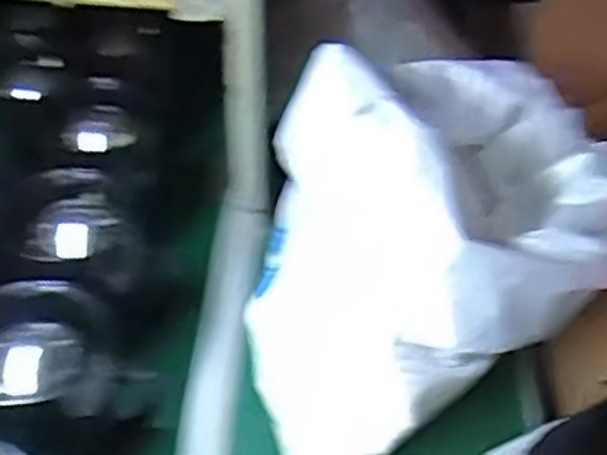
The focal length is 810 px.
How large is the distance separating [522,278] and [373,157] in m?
0.179

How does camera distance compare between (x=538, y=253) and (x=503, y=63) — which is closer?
(x=538, y=253)

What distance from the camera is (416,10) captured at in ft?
4.118

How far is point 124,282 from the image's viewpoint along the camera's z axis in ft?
2.923

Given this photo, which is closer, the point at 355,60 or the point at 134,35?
the point at 355,60

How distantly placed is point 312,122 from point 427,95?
153 mm

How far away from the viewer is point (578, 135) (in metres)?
0.904

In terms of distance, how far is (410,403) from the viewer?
2.635 feet

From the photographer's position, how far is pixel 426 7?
1290 millimetres

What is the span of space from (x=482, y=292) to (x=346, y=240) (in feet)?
0.491

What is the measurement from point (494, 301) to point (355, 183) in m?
0.174

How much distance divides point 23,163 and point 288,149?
312mm

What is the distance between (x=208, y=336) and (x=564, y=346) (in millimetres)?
416

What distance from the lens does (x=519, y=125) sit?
89.6 cm

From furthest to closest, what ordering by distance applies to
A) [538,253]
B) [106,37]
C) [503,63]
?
1. [106,37]
2. [503,63]
3. [538,253]

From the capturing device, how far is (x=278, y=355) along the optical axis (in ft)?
2.725

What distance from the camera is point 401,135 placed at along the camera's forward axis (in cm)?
76.6

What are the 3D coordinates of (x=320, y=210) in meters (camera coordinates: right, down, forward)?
(0.017, -0.017, 0.794)

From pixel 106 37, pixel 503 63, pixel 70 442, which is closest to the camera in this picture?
pixel 70 442

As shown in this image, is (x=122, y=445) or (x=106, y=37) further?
(x=106, y=37)

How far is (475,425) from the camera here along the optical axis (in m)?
0.825

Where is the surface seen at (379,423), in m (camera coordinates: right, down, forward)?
(0.076, 0.195, 0.800)

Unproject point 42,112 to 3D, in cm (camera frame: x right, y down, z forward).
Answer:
(-30.2, -13.3, 95.8)
